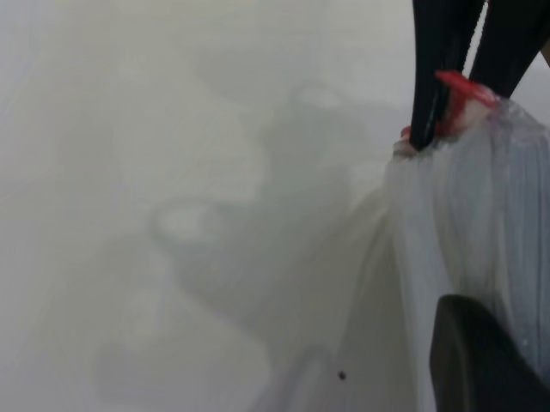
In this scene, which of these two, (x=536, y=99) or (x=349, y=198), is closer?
(x=349, y=198)

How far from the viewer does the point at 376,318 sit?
33.5 centimetres

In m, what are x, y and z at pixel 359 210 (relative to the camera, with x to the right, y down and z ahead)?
(0.058, -0.001, 0.389)

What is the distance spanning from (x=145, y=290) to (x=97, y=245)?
0.146 ft

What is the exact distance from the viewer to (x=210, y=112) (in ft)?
1.385

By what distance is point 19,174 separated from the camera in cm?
35.2

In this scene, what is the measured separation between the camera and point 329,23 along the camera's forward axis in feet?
1.784

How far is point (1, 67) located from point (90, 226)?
0.174 m

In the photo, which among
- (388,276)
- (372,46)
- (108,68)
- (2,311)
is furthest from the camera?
(372,46)

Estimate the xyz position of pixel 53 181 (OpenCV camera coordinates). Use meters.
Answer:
(-0.151, -0.020, 0.353)

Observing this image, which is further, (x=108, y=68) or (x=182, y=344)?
(x=108, y=68)

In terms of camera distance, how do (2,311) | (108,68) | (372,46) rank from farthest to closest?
1. (372,46)
2. (108,68)
3. (2,311)

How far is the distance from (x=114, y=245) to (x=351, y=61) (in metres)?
0.298

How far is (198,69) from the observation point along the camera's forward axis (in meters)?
0.456

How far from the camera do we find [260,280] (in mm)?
334

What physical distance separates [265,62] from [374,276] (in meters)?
0.233

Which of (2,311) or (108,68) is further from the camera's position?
(108,68)

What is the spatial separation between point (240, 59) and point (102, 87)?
124mm

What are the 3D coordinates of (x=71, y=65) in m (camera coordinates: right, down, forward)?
(-0.169, -0.119, 0.430)

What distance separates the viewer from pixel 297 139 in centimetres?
42.1

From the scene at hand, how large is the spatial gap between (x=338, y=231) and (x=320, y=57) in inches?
8.08

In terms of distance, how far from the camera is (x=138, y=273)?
32.1 cm

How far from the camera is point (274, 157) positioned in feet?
1.324
